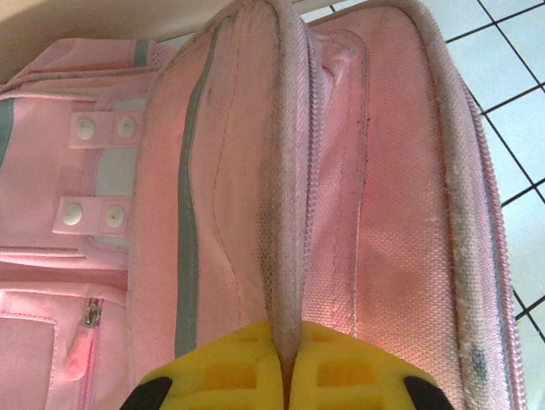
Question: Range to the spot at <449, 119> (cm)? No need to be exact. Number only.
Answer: 10

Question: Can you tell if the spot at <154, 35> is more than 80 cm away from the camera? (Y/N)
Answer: N.

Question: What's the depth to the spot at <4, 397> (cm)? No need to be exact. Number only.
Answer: 21

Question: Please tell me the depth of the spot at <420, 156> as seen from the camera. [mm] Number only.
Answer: 104

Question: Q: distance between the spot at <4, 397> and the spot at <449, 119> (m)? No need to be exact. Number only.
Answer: 0.27

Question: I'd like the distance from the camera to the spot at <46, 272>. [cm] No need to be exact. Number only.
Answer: 22

